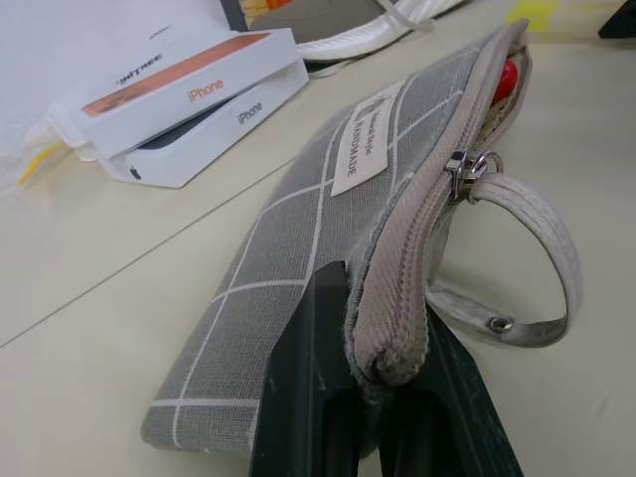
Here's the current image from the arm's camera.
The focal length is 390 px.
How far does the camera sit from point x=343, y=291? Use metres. Maybe 0.072 metres.
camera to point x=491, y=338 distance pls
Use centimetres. 10.9 centimetres from the camera.
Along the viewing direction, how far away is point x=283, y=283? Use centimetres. Its depth is about 12.3 centimetres.
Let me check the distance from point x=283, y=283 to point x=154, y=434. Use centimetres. 5.8 centimetres or so.
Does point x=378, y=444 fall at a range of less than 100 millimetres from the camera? yep
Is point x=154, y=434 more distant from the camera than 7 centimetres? yep
